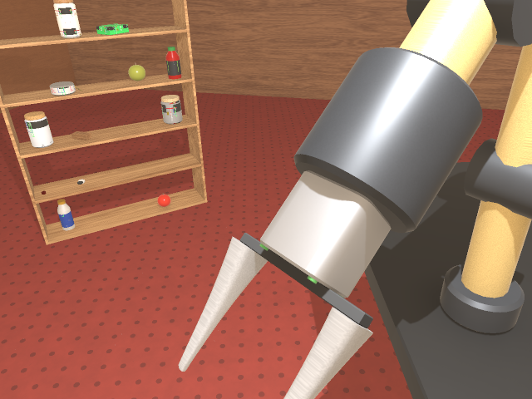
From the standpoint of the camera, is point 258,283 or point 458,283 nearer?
point 458,283

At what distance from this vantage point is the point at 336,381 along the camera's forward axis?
1.148 meters

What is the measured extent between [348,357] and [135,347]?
4.003ft

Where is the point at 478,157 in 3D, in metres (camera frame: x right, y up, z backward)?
(0.184, 0.036, -0.363)

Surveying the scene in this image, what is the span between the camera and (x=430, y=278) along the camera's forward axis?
0.484 meters

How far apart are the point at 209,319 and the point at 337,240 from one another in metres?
0.089

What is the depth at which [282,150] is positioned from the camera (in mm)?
2604

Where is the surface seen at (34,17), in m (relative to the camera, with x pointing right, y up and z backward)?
(-2.016, 1.589, -3.660)

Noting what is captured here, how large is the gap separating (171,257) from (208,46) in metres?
2.537

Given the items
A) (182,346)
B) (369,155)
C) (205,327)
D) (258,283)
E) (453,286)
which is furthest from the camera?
(258,283)

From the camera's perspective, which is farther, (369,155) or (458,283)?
(458,283)

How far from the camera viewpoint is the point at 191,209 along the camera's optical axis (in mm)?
1990

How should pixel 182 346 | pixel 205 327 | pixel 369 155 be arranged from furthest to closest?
pixel 182 346
pixel 205 327
pixel 369 155

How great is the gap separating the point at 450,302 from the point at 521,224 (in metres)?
0.105

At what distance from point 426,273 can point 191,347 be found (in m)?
0.344

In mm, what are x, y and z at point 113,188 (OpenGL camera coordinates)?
(-801, 59, -2208)

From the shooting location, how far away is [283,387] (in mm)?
1136

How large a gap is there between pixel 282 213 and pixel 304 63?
11.421 ft

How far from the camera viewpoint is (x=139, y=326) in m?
1.345

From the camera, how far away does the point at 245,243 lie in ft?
0.786

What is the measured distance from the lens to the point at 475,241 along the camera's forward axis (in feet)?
1.297

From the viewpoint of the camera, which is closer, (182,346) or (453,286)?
(453,286)

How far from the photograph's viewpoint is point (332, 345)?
0.185 m
